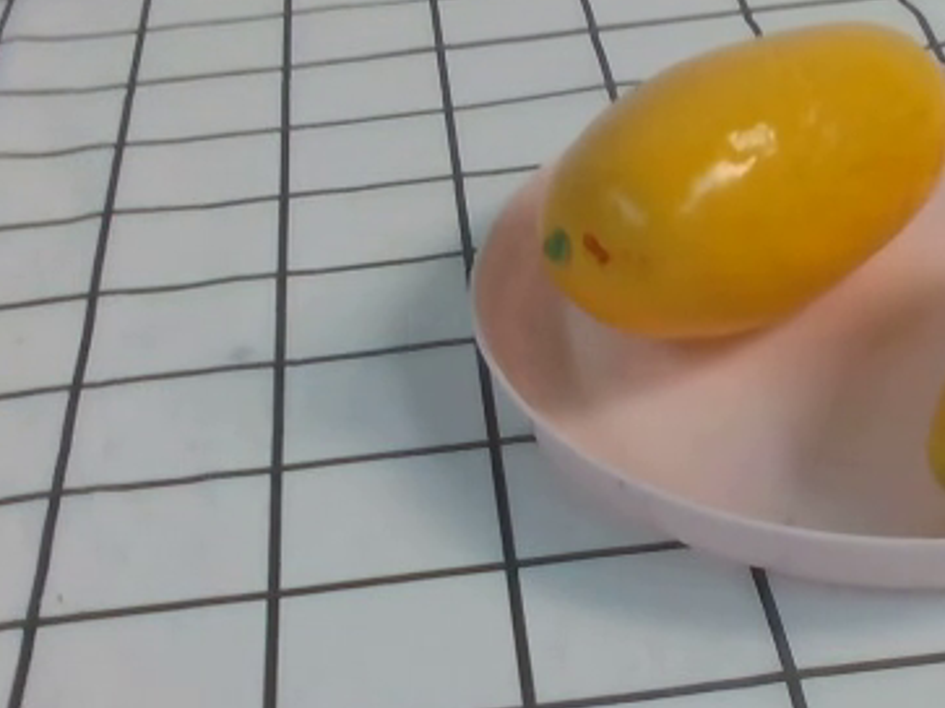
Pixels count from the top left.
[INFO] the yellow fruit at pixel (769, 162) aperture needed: 5.7 cm
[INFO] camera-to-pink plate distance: 33.4 cm
